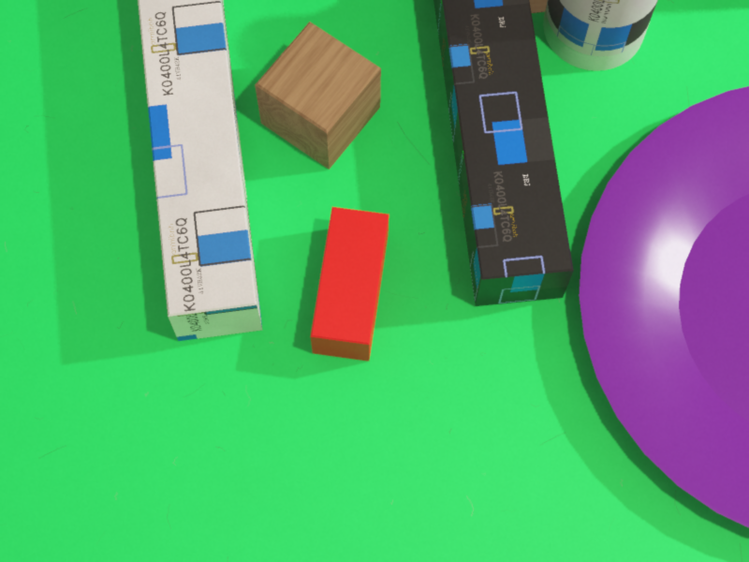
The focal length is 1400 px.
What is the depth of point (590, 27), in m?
0.684
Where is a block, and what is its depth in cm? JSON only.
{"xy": [318, 95], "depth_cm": 66.8}
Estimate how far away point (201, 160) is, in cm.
66.1
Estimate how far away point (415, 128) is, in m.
0.710
